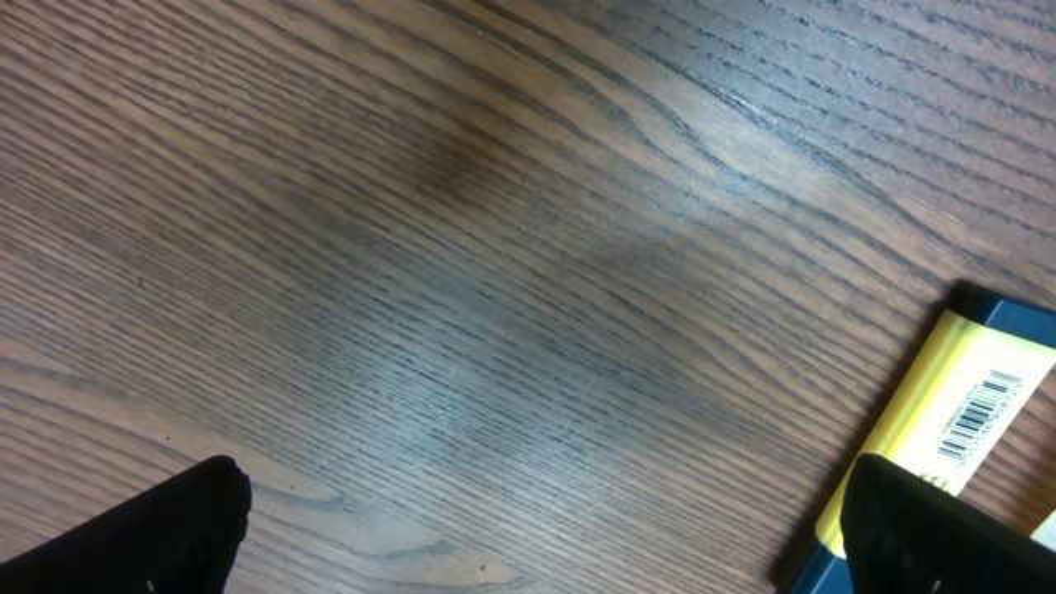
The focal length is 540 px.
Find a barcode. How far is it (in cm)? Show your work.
Position in the image: (987, 398)
Edges: (947, 456), (1006, 374)
Apparent size = √((1006 - 947)² + (456 - 374)²) = 101 px
Physical size ≈ 2.5 cm
Distance from the camera = focal length × physical size / apparent size = 540 × 2.5 / 101 = 13.4 cm
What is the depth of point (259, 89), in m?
0.138
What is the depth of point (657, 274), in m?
0.145
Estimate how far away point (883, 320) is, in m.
0.143
